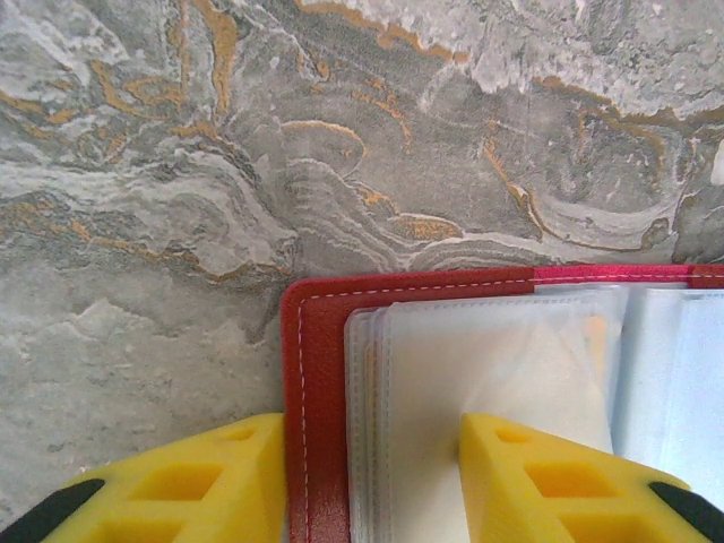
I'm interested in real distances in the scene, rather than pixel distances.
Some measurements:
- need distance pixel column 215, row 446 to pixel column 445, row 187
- That's roughly 67 mm.
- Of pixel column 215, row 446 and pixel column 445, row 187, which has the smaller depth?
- Pixel column 215, row 446 is nearer the lens.
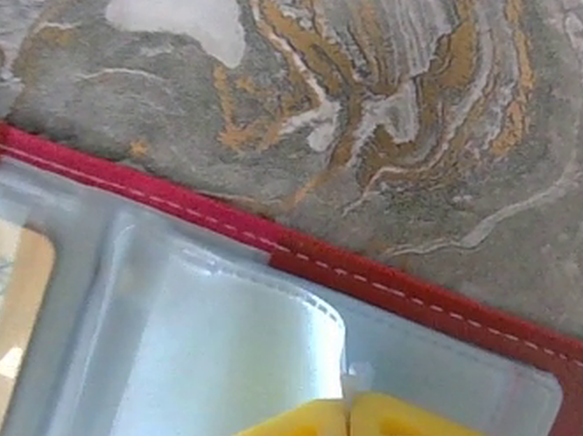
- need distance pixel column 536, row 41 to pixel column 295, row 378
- That's roughly 60 mm.
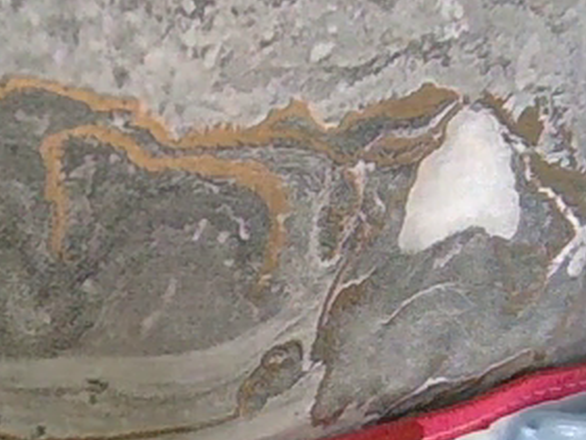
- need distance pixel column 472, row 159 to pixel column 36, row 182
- That's roughly 56 mm.
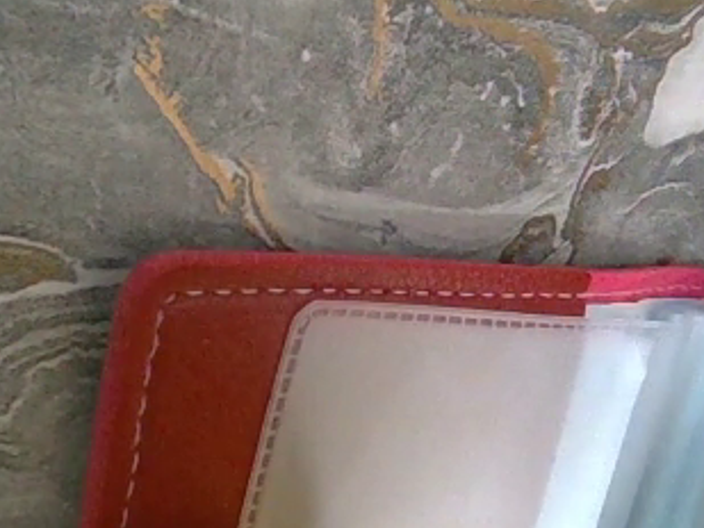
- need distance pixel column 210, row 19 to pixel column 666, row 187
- That's roughly 71 mm.
